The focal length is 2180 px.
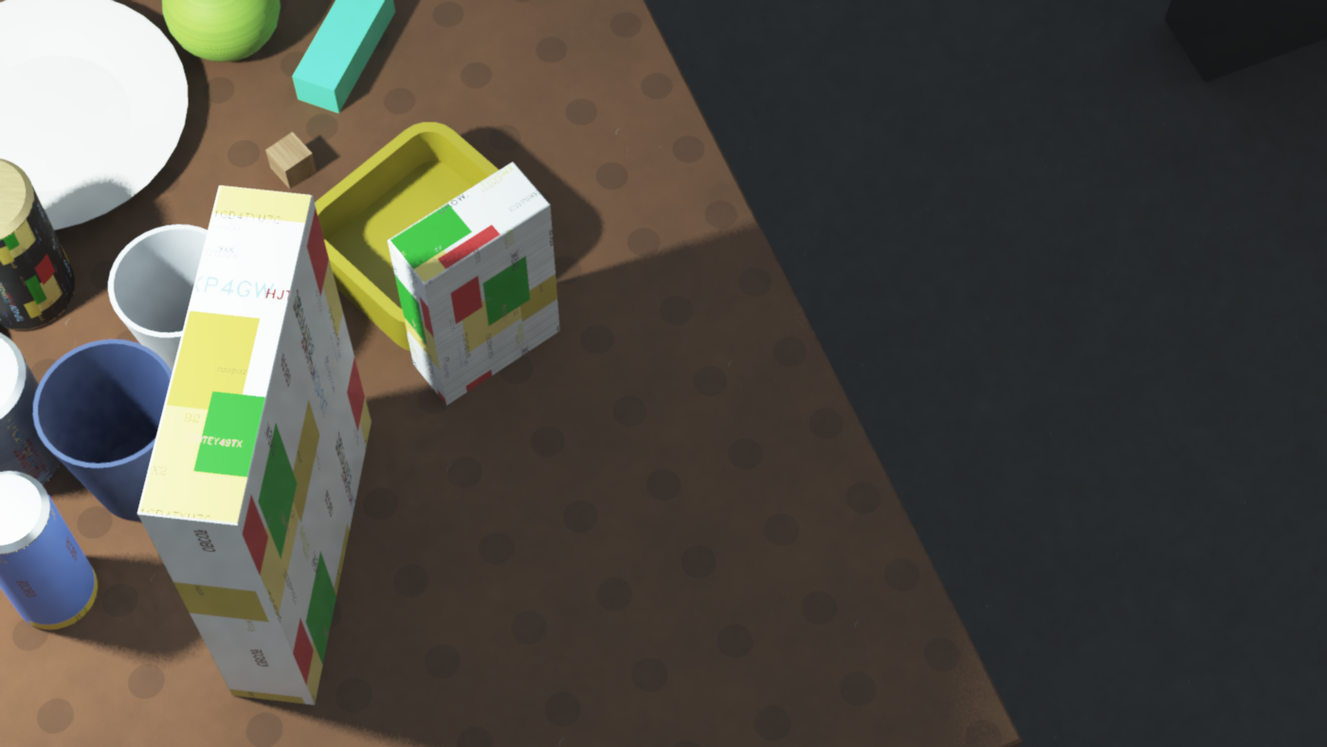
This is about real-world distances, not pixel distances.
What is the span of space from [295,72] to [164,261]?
7.68 inches

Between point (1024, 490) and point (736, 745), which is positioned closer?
point (736, 745)

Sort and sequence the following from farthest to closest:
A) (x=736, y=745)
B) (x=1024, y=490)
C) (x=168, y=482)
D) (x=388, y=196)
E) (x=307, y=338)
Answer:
(x=1024, y=490), (x=388, y=196), (x=736, y=745), (x=307, y=338), (x=168, y=482)

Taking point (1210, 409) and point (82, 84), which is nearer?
point (82, 84)

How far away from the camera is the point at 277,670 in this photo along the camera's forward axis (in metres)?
1.31

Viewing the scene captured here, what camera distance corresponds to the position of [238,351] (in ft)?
3.79

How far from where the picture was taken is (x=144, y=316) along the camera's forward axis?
144.1cm

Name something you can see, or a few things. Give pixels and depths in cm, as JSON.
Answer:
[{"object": "block", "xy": [291, 160], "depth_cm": 152.1}, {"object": "can", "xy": [41, 557], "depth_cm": 129.4}]

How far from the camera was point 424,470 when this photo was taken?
143.8cm

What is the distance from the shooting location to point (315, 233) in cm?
121.7

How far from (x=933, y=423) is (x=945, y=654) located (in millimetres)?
989

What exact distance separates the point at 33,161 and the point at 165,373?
280 mm

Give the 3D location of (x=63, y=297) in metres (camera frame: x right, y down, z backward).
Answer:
(-0.407, -0.052, -1.477)

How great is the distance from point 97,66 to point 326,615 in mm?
472

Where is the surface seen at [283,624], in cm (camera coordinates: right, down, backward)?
(-21.7, 14.3, -124.6)

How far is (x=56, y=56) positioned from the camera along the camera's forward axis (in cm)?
158.3

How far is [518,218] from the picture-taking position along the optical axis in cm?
133.5

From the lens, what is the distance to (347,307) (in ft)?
4.90
